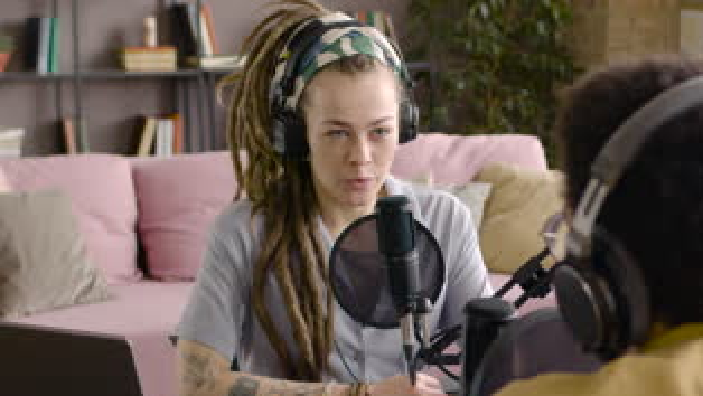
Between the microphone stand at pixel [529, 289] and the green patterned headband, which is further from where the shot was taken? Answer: That's the green patterned headband.
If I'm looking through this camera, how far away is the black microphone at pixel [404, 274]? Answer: Its depth is about 225 cm.
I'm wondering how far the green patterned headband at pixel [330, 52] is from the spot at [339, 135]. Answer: Estimated: 11 cm.
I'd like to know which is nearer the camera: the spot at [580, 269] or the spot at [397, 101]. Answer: Looks like the spot at [580, 269].
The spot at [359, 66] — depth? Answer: Looks like 265 cm.
